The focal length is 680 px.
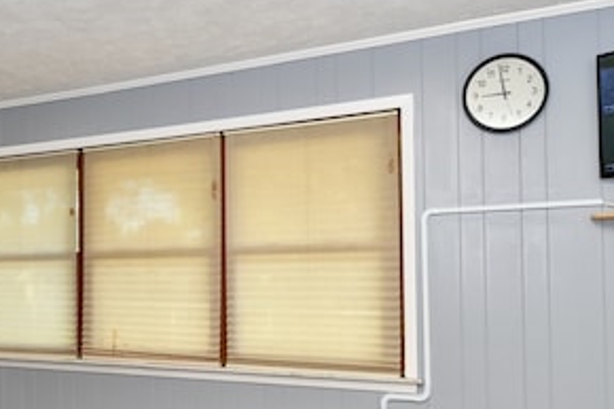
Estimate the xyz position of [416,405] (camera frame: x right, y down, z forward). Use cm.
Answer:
(50, 95, 322)

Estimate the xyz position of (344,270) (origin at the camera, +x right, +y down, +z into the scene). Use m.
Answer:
(0.17, 0.33, 3.42)

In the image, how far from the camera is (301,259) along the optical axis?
3.49 metres

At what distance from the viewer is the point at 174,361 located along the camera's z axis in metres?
3.63

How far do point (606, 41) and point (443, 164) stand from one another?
783 millimetres

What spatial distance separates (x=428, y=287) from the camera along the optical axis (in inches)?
128

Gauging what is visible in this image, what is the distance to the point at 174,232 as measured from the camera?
3.74m

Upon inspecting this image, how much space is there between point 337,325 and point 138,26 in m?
1.70

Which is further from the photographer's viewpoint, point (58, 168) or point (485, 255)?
point (58, 168)

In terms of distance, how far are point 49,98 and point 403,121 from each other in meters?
2.13

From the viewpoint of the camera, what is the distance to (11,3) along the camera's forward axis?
107 inches

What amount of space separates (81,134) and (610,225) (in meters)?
2.78

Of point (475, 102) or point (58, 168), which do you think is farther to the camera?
point (58, 168)

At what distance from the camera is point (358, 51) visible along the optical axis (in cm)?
349

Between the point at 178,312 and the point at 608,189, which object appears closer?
the point at 608,189

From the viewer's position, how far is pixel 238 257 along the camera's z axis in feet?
11.8

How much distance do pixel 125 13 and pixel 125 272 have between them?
59.9 inches

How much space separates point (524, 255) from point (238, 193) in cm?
141

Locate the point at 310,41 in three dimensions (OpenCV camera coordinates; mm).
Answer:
(-6, -765, 3408)

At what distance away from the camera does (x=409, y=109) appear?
338cm

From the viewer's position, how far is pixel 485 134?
3.28 m
